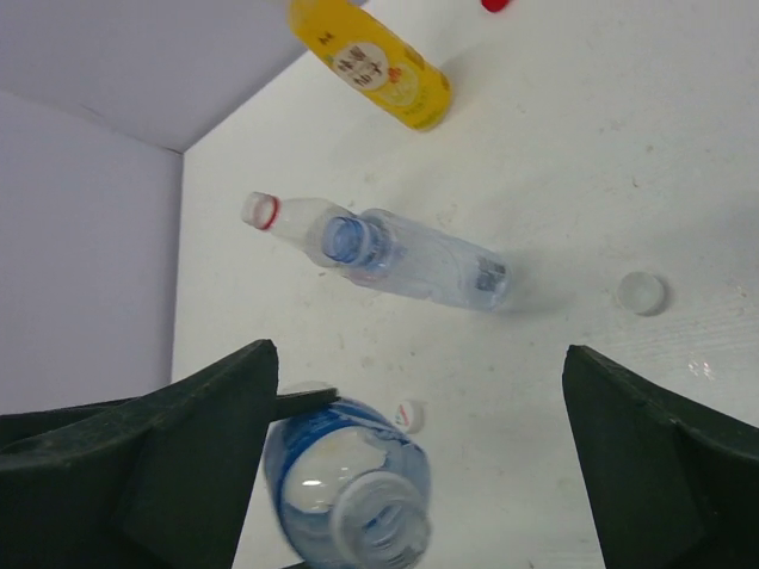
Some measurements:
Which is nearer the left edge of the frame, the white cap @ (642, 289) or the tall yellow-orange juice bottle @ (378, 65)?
the tall yellow-orange juice bottle

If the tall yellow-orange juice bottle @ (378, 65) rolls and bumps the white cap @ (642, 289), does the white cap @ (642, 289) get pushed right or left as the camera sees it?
right

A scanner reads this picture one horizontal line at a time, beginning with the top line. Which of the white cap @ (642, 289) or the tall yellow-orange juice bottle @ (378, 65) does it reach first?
the tall yellow-orange juice bottle

